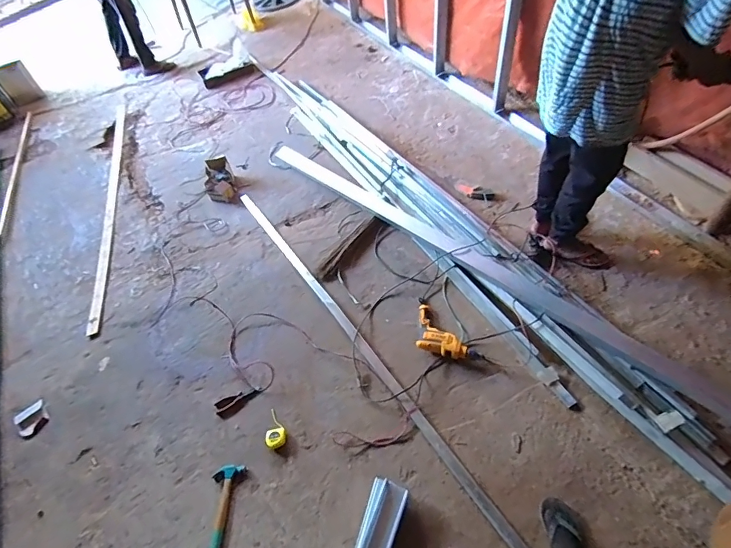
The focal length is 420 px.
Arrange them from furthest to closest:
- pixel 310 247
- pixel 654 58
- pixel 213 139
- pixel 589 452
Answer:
pixel 213 139, pixel 310 247, pixel 589 452, pixel 654 58

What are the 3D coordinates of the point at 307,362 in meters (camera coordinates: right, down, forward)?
(-0.217, 0.330, 1.590)

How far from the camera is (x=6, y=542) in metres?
1.325

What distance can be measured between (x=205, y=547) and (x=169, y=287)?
1.073 metres

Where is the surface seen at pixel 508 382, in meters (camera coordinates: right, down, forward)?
(0.494, 0.374, 1.474)

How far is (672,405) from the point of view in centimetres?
134.0

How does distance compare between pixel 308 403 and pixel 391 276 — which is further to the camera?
pixel 391 276

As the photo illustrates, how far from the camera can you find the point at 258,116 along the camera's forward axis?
103.70 inches

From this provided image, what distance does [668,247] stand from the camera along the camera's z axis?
173.4 centimetres

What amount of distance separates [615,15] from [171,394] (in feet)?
5.969

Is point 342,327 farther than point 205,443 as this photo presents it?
Yes

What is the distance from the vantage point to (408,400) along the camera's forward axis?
4.837 ft

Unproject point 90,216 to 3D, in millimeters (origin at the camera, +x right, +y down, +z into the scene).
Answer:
(-1462, -304, 2228)

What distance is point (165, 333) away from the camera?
174.8 centimetres

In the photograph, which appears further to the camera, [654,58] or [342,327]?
[342,327]

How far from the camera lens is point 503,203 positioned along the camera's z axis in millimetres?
1939

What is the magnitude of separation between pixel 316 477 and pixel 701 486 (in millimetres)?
1119

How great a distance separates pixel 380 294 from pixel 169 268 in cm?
101.5

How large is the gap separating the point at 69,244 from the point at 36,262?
15.8cm

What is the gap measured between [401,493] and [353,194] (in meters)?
1.361

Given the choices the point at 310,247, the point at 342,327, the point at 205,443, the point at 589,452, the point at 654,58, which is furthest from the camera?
the point at 310,247

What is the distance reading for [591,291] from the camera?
1659 mm

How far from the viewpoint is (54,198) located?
228.4 centimetres
